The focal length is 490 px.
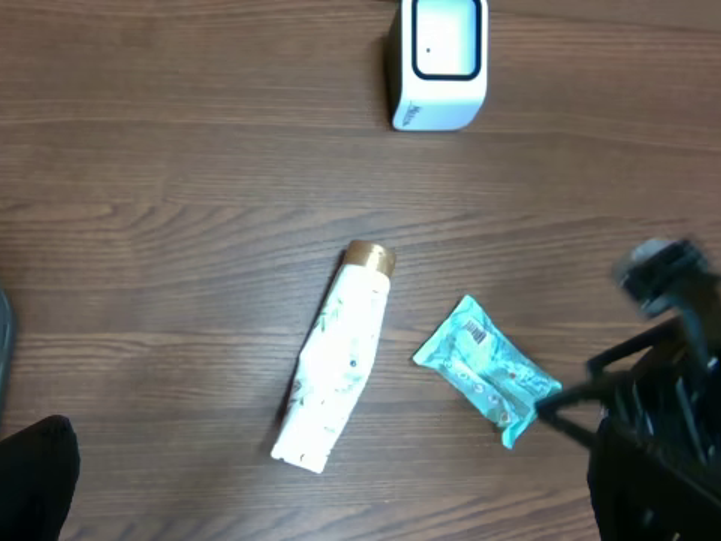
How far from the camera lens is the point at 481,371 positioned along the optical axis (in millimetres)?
486

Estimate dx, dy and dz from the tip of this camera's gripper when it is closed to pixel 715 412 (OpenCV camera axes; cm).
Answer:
(20.6, 4.6, 19.1)

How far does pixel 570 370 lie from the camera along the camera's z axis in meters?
0.523

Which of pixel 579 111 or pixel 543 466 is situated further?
pixel 579 111

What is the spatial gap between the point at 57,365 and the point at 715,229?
72.4 cm

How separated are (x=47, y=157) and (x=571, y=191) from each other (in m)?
0.553

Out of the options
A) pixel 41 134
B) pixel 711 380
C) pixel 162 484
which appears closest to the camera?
pixel 711 380

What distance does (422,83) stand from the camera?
0.480 meters

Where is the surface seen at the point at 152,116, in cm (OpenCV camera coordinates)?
(-21.1, -15.6, 47.9)

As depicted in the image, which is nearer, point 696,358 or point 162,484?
point 696,358

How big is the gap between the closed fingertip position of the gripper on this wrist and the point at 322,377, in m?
0.339

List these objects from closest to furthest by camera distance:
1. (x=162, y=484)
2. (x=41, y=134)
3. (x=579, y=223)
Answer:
(x=162, y=484)
(x=41, y=134)
(x=579, y=223)

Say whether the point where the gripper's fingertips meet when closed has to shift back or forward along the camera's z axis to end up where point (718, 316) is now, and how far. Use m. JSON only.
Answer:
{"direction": "forward", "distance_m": 0.209}

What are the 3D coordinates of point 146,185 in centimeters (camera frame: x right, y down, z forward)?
(-21.0, -8.3, 46.3)

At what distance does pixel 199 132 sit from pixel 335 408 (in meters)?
0.303

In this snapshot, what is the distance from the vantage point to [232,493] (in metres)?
0.426

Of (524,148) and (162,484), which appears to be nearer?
(162,484)

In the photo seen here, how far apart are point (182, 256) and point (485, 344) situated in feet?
1.013

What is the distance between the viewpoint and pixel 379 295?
0.446 metres

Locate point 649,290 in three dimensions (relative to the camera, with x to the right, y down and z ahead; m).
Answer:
(0.168, 0.012, 0.296)

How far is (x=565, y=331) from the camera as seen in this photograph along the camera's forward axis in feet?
1.740

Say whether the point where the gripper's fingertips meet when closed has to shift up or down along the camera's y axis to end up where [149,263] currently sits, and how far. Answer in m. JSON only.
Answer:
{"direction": "up", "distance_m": 0.040}

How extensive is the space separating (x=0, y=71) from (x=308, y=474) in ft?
1.616

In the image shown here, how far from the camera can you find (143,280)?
0.445 m

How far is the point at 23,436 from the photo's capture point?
7.8cm

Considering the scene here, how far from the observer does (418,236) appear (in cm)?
51.6

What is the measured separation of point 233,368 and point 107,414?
0.116 m
